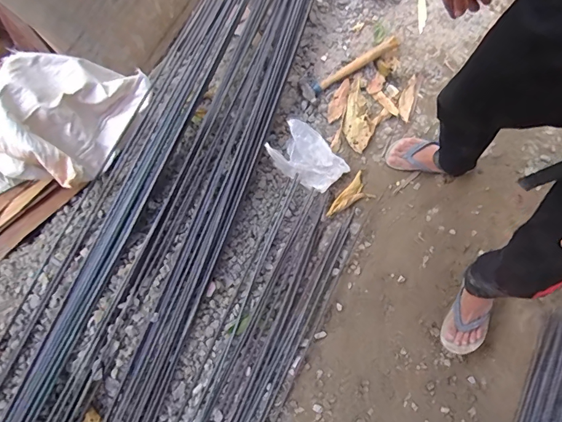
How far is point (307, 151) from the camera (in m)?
1.169
